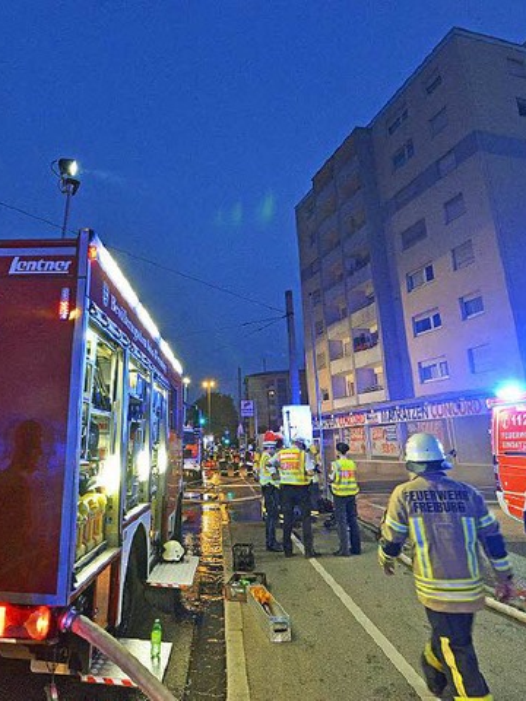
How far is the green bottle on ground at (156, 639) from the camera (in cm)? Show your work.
Endpoints: (156, 618), (156, 660)
Actual span ≈ 31.8 cm
Apparent span = 660 - 618 = 42 px
Focal length ≈ 440 px
Distance from the camera = focal length × actual span / apparent span = 440 × 31.8 / 42 = 333.1 cm
